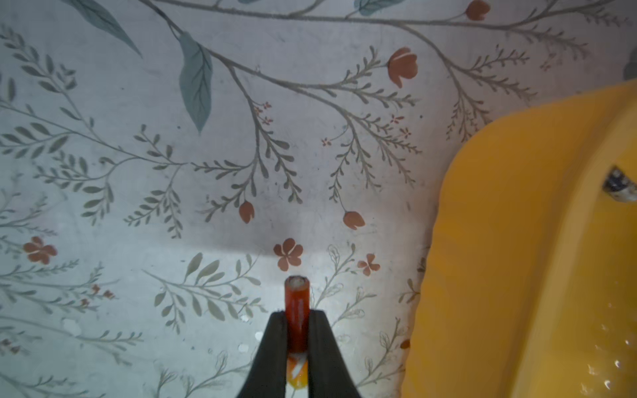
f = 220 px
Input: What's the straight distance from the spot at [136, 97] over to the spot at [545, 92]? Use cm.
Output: 19.8
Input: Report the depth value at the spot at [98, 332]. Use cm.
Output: 12.5
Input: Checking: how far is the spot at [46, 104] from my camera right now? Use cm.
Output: 10.3
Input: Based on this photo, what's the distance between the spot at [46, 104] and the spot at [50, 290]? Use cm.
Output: 9.1
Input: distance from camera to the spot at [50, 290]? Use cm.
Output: 11.9
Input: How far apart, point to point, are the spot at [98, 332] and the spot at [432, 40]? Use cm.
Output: 22.6
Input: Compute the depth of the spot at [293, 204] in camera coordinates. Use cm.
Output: 11.6
